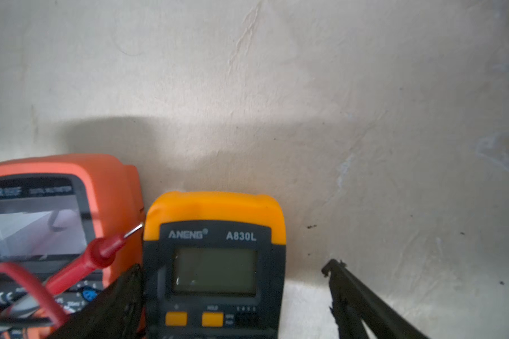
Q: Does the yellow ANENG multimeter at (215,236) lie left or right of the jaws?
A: left
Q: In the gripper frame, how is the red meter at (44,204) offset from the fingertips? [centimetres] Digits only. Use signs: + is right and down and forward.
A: [-10, -3, 1]
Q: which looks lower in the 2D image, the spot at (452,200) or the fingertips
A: the fingertips
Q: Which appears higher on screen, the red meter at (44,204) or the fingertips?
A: the red meter at (44,204)
